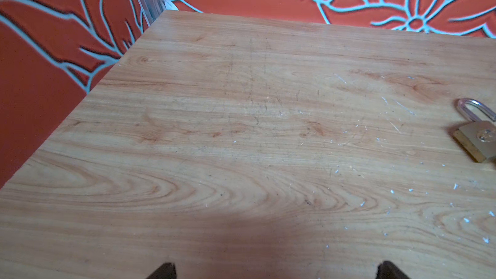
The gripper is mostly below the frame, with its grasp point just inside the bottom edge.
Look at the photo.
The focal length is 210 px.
The gap from the gripper tips to the brass padlock at column 486, row 143 is around 25.8 cm.
